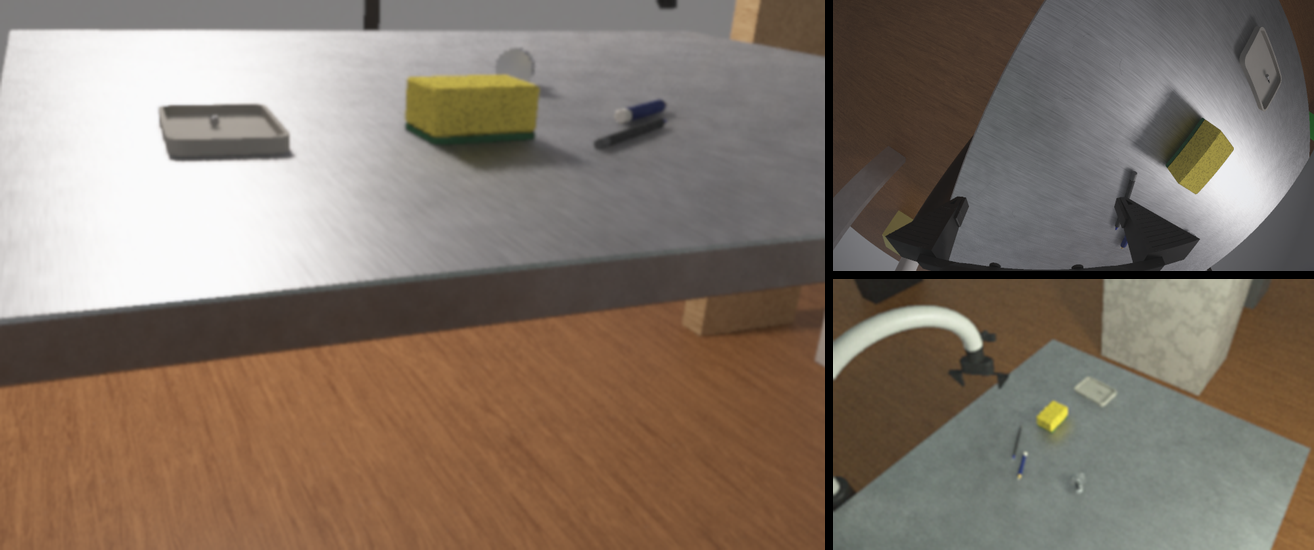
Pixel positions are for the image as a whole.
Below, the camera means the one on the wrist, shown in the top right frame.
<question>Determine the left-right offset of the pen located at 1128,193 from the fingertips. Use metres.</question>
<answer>right 0.117</answer>
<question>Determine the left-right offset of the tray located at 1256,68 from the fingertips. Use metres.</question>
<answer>right 0.311</answer>
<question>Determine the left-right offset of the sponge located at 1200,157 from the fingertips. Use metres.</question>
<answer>right 0.186</answer>
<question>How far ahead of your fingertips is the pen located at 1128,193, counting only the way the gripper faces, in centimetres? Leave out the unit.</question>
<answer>10.0</answer>
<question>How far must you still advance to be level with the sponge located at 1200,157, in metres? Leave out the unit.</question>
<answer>0.063</answer>
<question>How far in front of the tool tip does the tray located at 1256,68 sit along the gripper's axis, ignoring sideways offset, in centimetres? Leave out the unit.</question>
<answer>9.0</answer>
